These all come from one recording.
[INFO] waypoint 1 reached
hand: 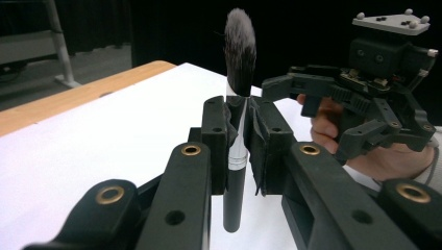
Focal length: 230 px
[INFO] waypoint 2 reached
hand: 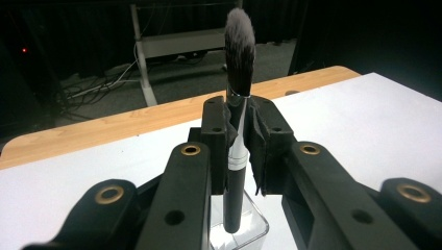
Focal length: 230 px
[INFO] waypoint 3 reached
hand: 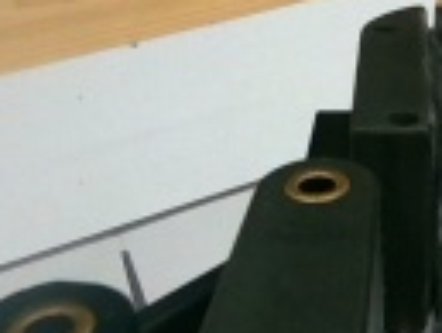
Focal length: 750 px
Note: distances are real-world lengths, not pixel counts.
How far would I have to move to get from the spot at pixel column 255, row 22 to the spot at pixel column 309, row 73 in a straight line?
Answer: 4.7 cm
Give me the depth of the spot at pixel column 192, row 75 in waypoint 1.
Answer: 58.8 cm
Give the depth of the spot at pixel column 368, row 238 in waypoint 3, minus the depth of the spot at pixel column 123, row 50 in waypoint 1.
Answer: -244.6 cm
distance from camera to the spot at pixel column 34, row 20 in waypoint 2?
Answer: 106.6 cm
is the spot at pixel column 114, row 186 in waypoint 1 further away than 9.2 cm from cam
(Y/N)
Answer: N
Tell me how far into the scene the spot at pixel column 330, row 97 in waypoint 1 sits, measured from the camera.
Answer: 23.9 cm
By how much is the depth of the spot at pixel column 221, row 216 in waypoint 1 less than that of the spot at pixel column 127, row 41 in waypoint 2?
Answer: 168.1 cm
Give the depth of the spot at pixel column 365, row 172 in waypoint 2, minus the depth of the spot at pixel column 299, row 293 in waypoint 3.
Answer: 25.9 cm
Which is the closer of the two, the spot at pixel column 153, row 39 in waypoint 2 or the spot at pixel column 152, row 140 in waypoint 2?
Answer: The spot at pixel column 152, row 140 in waypoint 2
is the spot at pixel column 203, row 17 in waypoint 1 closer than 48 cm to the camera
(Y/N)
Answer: N
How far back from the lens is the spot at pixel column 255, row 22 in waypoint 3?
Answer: 35.9 cm
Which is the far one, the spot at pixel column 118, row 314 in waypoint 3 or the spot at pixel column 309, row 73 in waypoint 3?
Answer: The spot at pixel column 309, row 73 in waypoint 3
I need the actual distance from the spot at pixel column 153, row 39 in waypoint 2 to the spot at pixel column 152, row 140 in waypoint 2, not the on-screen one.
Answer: 144.8 cm
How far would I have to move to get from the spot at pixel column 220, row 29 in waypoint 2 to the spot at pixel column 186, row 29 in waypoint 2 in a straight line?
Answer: 28.3 cm
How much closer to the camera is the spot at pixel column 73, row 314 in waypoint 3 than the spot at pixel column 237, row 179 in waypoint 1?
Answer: 4.2 cm
